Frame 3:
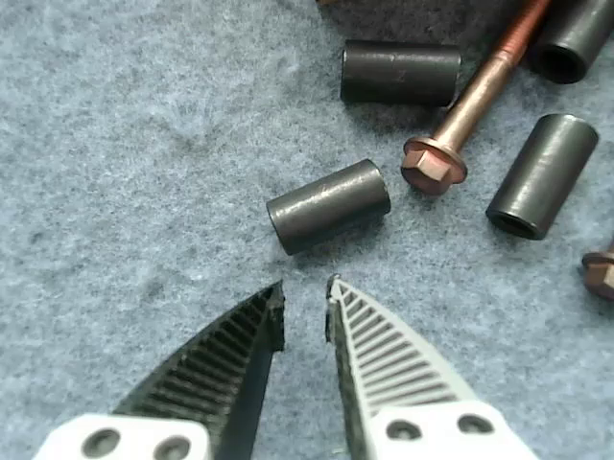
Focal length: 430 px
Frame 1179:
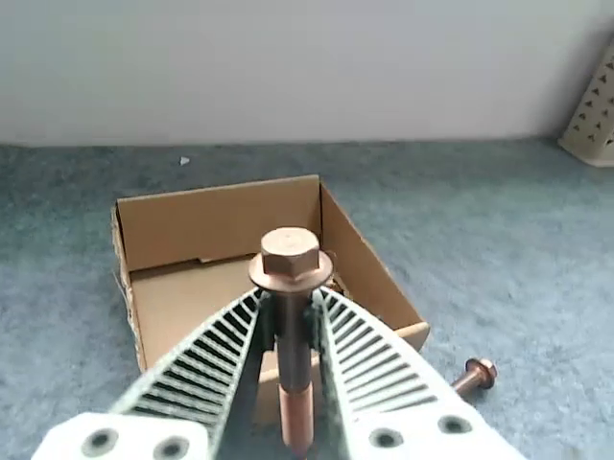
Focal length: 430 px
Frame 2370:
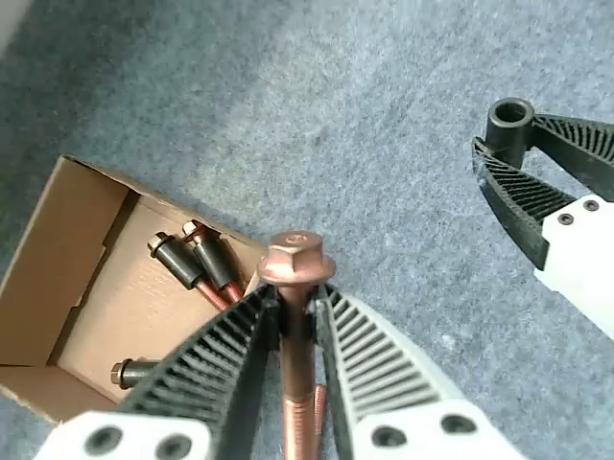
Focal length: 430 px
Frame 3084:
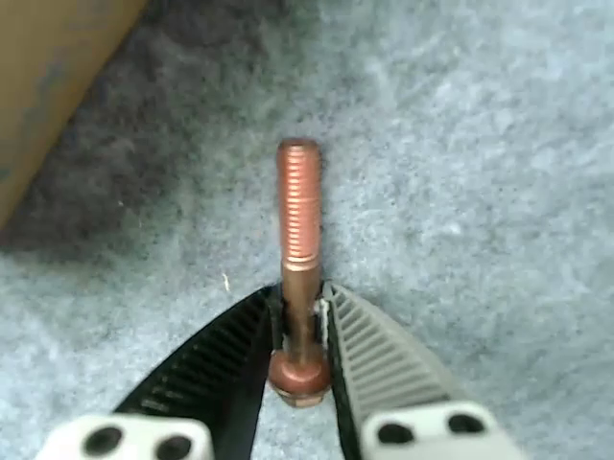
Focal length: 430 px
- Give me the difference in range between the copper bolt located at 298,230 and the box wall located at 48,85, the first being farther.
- about 0.037 m
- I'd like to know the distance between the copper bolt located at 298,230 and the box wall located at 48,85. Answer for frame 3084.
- about 0.058 m
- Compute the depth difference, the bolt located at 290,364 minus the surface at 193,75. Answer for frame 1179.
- about -0.294 m
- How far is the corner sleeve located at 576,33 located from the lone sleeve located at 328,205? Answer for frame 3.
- about 0.088 m
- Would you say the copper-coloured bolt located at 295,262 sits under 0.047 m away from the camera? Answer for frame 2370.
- no
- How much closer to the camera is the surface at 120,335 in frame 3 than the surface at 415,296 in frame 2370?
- 0.144 m
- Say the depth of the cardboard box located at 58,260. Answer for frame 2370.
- about 0.298 m
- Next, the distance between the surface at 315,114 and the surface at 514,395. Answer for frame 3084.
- about 0.114 m
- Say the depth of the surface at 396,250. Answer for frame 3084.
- about 0.112 m
